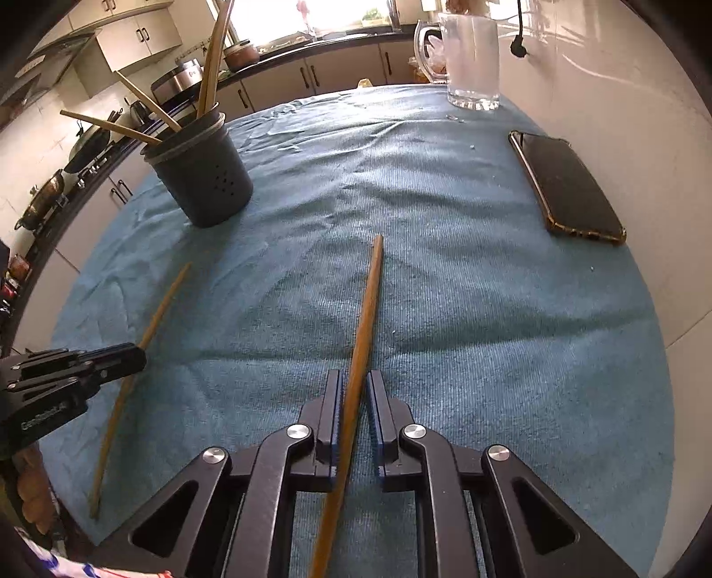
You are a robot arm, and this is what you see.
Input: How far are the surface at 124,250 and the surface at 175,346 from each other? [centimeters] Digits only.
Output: 22.7
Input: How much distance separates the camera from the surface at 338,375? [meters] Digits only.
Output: 0.117
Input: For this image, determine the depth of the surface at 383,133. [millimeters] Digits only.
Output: 256
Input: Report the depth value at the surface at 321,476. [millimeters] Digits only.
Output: 66
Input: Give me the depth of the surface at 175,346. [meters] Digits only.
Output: 0.165
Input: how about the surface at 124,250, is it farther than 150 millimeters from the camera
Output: yes
